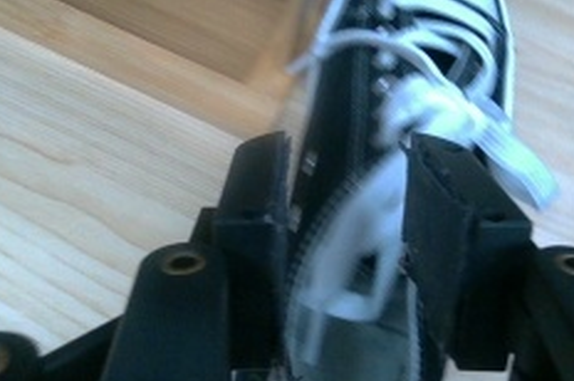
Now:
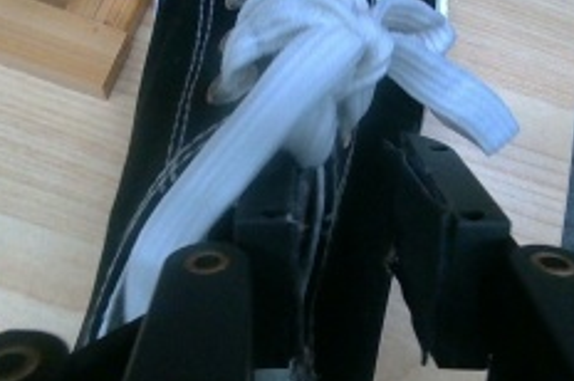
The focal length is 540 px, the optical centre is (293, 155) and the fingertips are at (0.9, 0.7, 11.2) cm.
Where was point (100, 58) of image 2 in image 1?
[263, 118]
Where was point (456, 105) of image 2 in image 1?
[517, 164]
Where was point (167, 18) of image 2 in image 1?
[324, 96]
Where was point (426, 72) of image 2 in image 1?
[498, 140]
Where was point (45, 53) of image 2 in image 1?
[229, 112]
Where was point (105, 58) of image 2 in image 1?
[266, 119]
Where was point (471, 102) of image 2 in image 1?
[527, 166]
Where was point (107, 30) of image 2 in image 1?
[270, 101]
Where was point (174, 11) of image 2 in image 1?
[330, 92]
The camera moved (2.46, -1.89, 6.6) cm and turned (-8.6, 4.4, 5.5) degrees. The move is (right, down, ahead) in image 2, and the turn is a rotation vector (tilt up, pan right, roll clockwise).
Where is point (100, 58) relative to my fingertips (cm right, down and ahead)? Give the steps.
In image 1: (263, 118)
Lens distortion: small
Without the rotation = (263, 118) rotated by (8.6, -4.4, -5.5) degrees = (213, 40)
Shift in x = 213 - 100 = 113 px
Pixels from centre = 213 - 293 = -80 px
Depth = (focal length * move right - pixels from centre * move ahead) / shift = (540 * 2.46 - (-80) * 6.6) / 113 = (1328.4 - (-528)) / 113 = 1856.4 / 113 = 16.4 cm
Right of the camera = (x - centre x) * depth / focal length = (100 - 293) * 16.4 / 540 = -5.9 cm
Down from the camera = (y - centre y) * depth / focal length = (58 - 155) * 16.4 / 540 = -2.9 cm
Offset = (right, down, depth) - fingertips = (-5.9, -2.9, 16.4) - (0.9, 0.7, 11.2) = (-6.8, -3.6, 5.2) cm
Would closing now pinch that exact spot? no
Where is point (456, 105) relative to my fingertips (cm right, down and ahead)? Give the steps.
In image 1: (517, 164)
Lens distortion: small
Without the rotation = (517, 164) rotated by (8.6, -4.4, -5.5) degrees = (468, 64)
Shift in y = 64 - 105 = -41 px
Pixels from centre = 64 - 155 = -91 px
Depth = (focal length * move down - pixels from centre * move ahead) / shift = (540 * (-1.89) - (-91) * 6.6) / (-41) = (-1020.6 - (-600.6)) / (-41) = -420 / (-41) = 10.2 cm
Right of the camera = (x - centre x) * depth / focal length = (456 - 293) * 10.2 / 540 = 3.1 cm
Down from the camera = (y - centre y) * depth / focal length = (105 - 155) * 10.2 / 540 = -0.9 cm
Offset = (right, down, depth) - fingertips = (3.1, -0.9, 10.2) - (0.9, 0.7, 11.2) = (2.2, -1.6, -1.0) cm
Would closing now pinch that exact spot? no
